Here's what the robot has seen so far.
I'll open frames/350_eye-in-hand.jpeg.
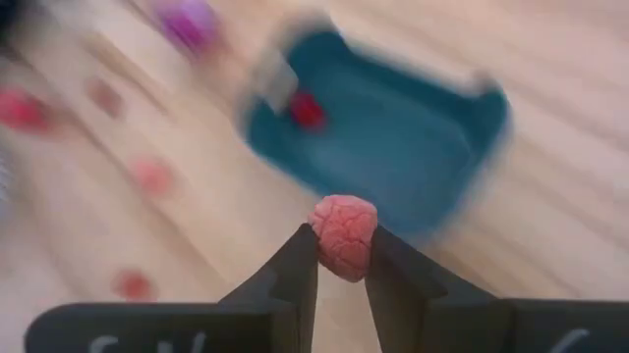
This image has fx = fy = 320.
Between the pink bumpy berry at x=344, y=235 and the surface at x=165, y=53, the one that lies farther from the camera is the surface at x=165, y=53.
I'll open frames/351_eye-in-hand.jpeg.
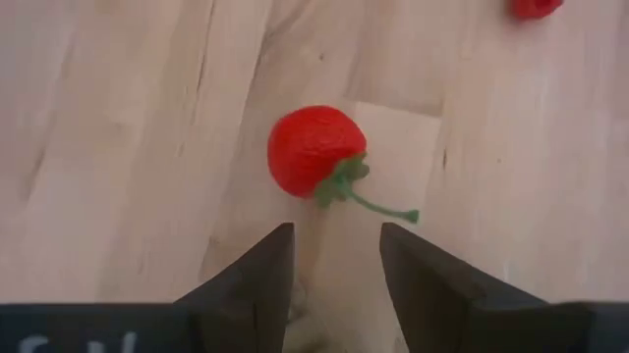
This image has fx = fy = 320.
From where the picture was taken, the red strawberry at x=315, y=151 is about 5 inches away.
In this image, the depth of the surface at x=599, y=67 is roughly 6 inches.
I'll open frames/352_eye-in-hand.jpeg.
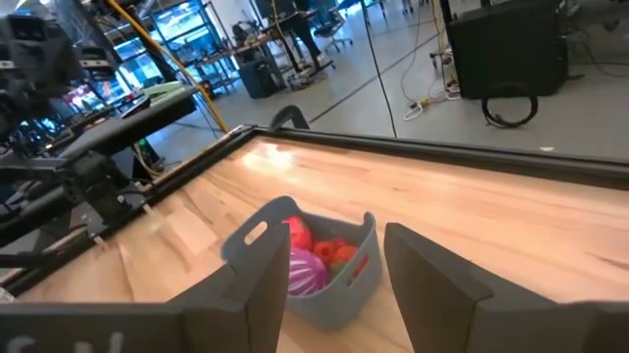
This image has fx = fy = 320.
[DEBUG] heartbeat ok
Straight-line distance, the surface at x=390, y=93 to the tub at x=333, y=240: 115 inches.
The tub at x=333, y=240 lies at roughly 13 inches from the camera.
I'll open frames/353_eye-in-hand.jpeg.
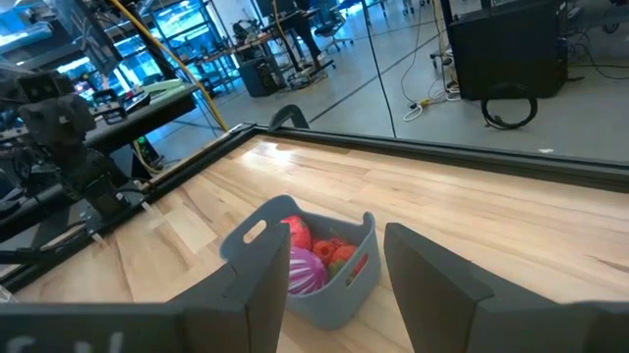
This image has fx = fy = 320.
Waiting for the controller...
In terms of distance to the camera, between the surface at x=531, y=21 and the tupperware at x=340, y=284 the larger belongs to the surface at x=531, y=21.
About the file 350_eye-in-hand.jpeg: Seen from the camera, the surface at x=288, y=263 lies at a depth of 3 inches.
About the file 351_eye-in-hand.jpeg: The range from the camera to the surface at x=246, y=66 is 6 inches.
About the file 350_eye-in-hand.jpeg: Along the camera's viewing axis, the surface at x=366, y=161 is 10 inches out.
